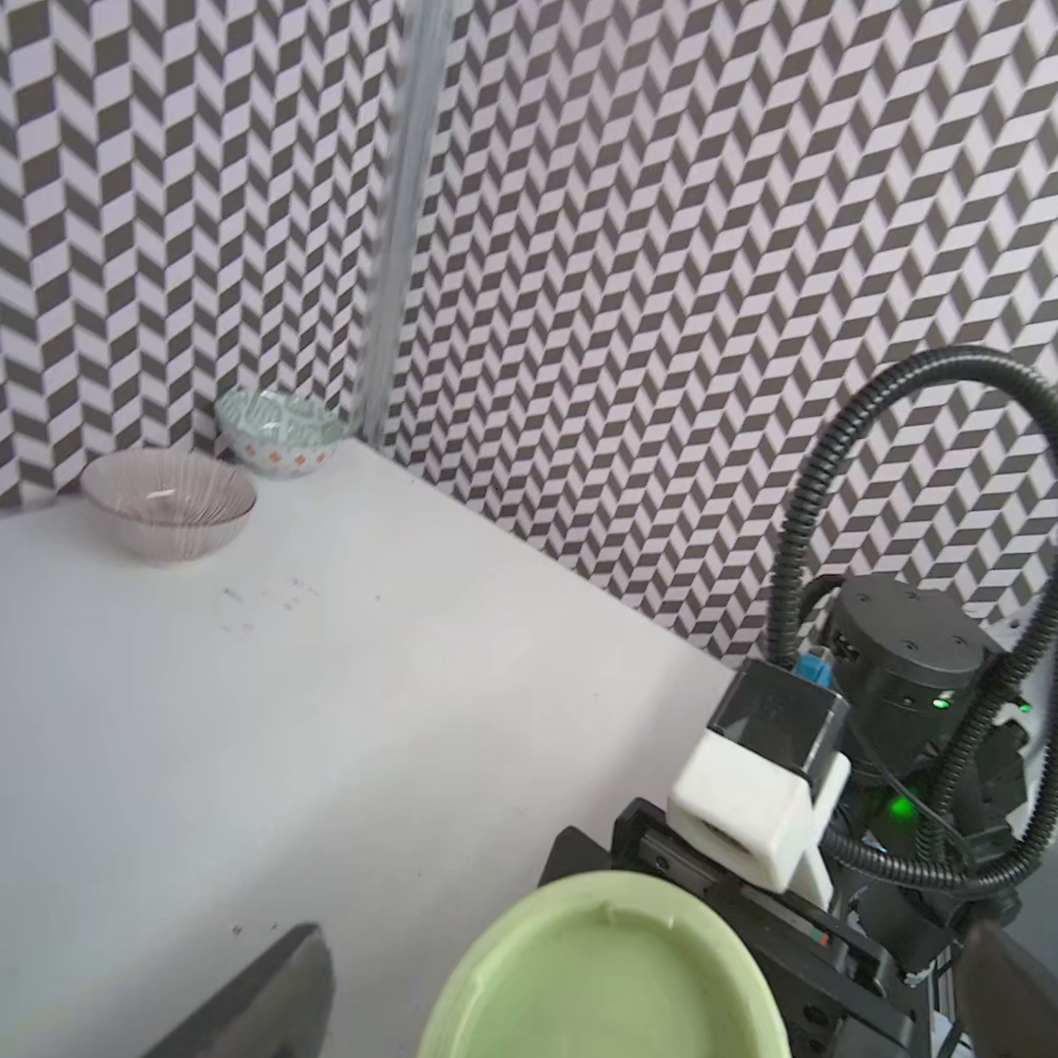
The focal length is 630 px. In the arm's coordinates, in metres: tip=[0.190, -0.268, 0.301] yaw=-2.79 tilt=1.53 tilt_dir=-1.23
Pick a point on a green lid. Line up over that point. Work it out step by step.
Green lid: at (608, 1006)
Where the gripper would land: below the picture
Gap right in the picture: about 0.016 m
Gap up in the picture: about 0.018 m
Picture right, in the arm's axes = (cos(yaw), sin(yaw)) = (cos(-2.79), sin(-2.79)) = (-0.939, -0.344)
Picture up, in the arm's axes = (-sin(yaw), cos(yaw)) = (0.344, -0.939)
Move = gap right * picture right + gap up * picture up = 0.016 * (-0.939, -0.344) + 0.018 * (0.344, -0.939) = (-0.009, -0.022) m
Target = tip + move = (0.190, -0.268) + (-0.009, -0.022) = (0.181, -0.290) m
Distance to move = sqrt((-0.009)^2 + (-0.022)^2) = 0.024 m
Lined up before moving (within 0.02 m)? 0.024 >= 0.02, so no
